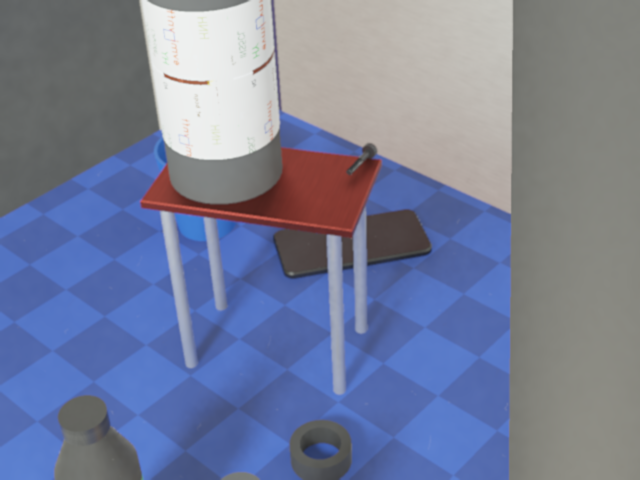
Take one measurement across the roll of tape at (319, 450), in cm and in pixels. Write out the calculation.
Actual size ≈ 4.7 cm
Endpoints: (290, 450), (351, 450)
Apparent size = 351 - 290 = 61 px
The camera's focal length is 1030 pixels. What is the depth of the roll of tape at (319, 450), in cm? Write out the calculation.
Depth = focal length × actual size / apparent size = 1030 × 4.7 / 61 = 79.4 cm
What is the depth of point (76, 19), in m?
1.26
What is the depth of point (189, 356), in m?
0.88
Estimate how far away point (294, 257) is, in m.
0.98
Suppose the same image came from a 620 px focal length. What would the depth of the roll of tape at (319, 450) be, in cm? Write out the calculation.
Depth = focal length × actual size / apparent size = 620 × 4.7 / 61 = 47.8 cm
